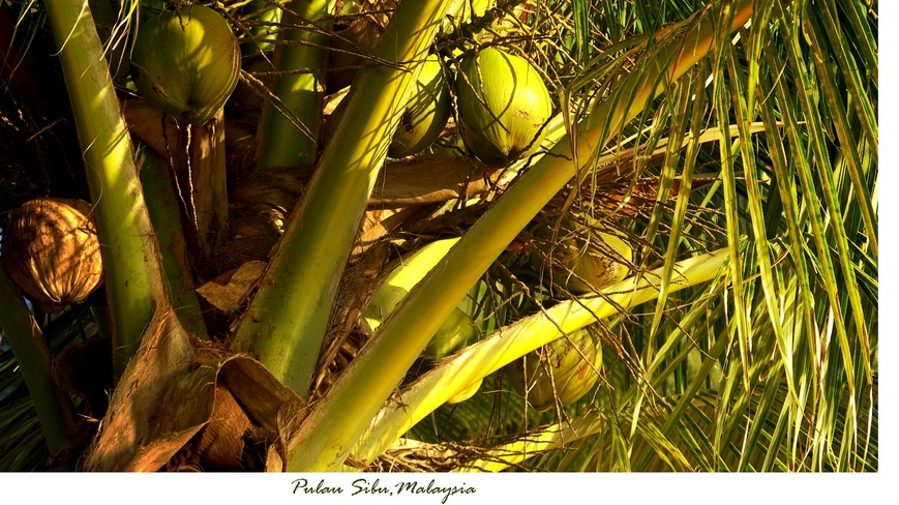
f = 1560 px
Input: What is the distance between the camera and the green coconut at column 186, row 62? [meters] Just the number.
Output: 2.76
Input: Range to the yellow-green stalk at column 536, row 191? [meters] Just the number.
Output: 2.76
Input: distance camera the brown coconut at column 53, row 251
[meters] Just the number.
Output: 2.84
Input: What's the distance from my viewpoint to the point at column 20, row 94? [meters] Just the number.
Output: 3.11
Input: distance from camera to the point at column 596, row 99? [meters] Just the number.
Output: 2.80
